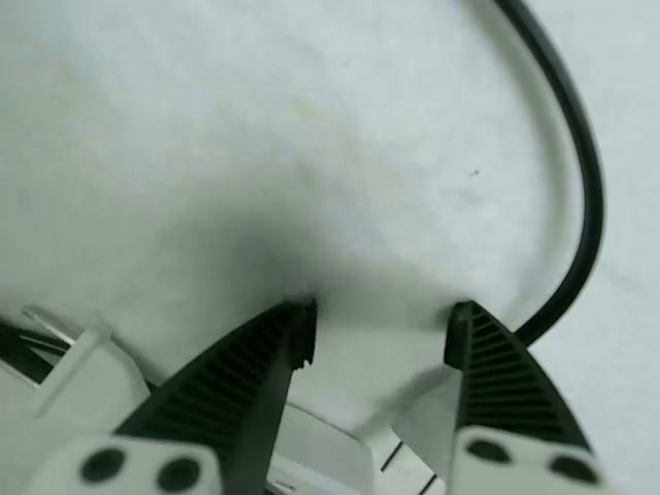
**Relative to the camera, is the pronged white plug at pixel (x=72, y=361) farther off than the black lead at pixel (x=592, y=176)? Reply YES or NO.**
YES

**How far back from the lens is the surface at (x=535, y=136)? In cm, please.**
Depth: 9.2 cm.

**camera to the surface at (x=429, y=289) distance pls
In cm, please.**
The surface at (x=429, y=289) sits about 12.4 cm away.

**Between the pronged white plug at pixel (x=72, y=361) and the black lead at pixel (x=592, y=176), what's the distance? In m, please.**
The distance is about 0.139 m.

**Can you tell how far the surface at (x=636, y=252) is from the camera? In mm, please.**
Depth: 111 mm.

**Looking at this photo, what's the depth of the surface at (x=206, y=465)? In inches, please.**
Its depth is about 2.9 in.

